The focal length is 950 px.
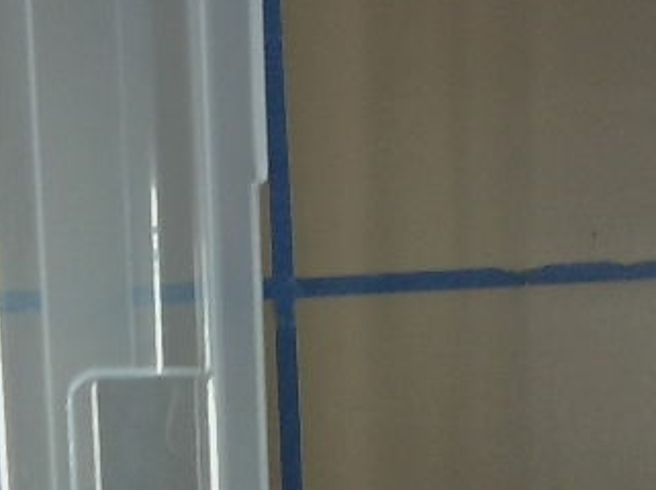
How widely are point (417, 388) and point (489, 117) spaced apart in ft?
0.44

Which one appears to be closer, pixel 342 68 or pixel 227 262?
pixel 227 262

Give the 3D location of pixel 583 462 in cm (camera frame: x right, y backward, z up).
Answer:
(12.3, -47.8, -10.6)

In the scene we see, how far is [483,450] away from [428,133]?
0.510 ft

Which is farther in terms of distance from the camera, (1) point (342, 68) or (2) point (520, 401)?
(2) point (520, 401)

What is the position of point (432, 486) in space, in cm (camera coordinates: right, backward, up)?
(5.0, -46.9, -11.7)

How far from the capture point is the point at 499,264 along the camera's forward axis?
46.0 centimetres

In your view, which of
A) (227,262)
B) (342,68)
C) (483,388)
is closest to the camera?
(227,262)

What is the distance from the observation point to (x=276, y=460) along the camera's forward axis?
458 mm

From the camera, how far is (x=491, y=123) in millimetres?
451

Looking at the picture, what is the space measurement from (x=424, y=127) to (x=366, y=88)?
0.03m

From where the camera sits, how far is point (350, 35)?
0.44 meters

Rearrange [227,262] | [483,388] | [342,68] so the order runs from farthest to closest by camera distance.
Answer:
[483,388] > [342,68] > [227,262]

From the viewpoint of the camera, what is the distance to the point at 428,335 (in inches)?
18.09

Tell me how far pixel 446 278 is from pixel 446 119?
7.5 cm

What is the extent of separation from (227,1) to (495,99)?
224mm

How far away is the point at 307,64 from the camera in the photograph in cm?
43.6

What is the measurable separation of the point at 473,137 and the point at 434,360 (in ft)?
0.35

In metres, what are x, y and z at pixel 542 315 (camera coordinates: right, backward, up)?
(0.102, -0.466, -0.034)

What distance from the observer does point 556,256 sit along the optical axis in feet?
1.52

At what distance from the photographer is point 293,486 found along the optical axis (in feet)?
1.51

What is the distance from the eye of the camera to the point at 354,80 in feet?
1.44

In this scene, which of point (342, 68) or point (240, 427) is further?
point (342, 68)
